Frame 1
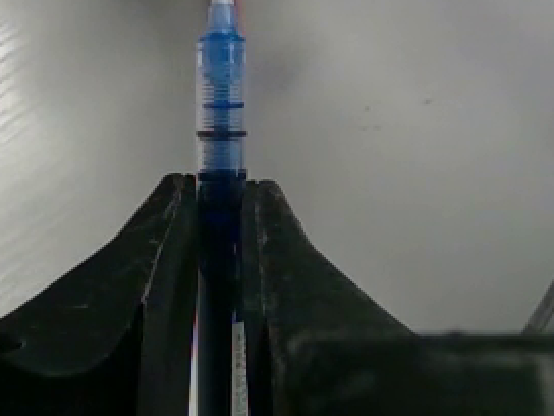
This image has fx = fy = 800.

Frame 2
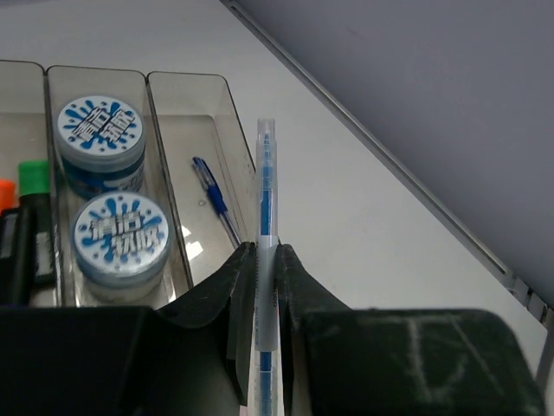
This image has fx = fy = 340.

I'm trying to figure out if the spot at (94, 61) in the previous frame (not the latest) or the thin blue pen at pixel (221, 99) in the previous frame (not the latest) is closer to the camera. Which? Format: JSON {"answer": "thin blue pen at pixel (221, 99) in the previous frame (not the latest)"}
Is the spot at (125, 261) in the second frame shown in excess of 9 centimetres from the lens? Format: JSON {"answer": true}
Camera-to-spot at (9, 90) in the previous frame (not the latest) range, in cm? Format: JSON {"answer_cm": 27.4}
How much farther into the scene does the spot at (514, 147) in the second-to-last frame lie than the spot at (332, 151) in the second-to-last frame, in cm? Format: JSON {"answer_cm": 5.2}
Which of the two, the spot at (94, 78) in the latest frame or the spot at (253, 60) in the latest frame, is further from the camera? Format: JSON {"answer": "spot at (253, 60) in the latest frame"}
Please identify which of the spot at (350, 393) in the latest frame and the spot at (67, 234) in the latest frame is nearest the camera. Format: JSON {"answer": "spot at (350, 393) in the latest frame"}
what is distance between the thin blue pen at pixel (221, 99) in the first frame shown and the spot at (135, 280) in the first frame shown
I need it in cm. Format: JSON {"answer_cm": 5.7}
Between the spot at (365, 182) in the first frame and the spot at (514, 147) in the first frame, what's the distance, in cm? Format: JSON {"answer_cm": 9.3}
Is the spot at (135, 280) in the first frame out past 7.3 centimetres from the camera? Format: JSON {"answer": true}
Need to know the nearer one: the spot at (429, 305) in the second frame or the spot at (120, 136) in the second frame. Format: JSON {"answer": "spot at (120, 136) in the second frame"}
